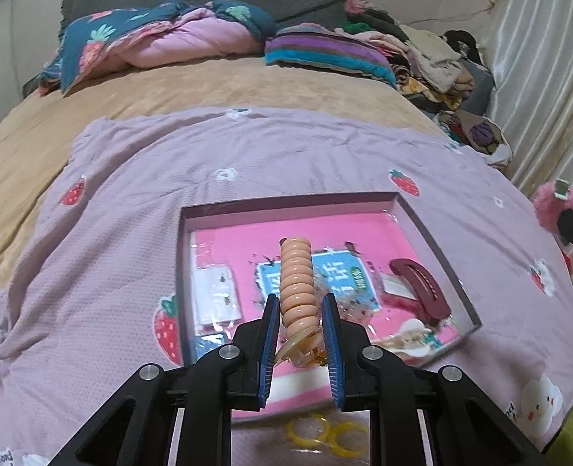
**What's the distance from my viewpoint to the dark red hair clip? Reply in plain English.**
Roughly 0.264 metres from the viewpoint.

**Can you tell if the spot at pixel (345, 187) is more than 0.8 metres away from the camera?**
No.

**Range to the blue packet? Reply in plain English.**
0.292 metres or so.

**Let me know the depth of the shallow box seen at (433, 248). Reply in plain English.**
About 0.308 metres from the camera.

